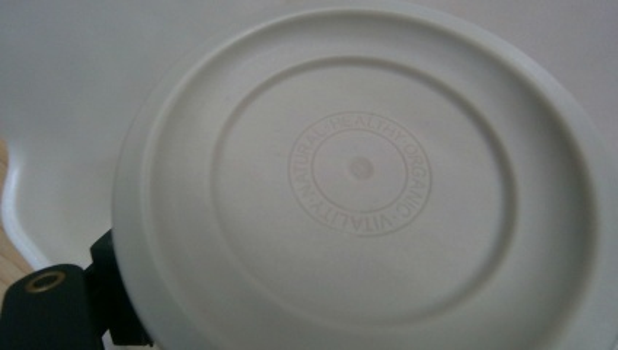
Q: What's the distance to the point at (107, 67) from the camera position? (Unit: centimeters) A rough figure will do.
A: 18 centimeters
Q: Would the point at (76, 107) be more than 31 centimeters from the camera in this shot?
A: no
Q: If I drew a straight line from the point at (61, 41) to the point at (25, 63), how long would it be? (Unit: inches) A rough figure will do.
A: 1 inch
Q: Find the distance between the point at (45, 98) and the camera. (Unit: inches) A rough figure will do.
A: 6 inches
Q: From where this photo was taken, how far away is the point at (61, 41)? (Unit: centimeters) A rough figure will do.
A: 18 centimeters
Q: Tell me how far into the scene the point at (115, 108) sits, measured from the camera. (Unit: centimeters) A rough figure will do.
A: 16 centimeters
